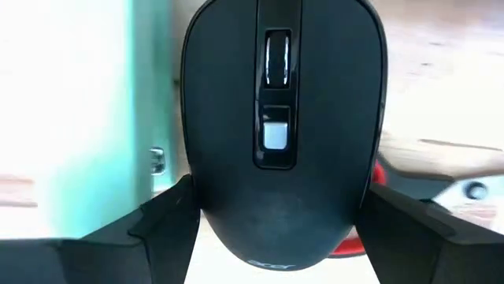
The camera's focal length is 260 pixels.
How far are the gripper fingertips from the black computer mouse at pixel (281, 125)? Looks like 4.0 cm.
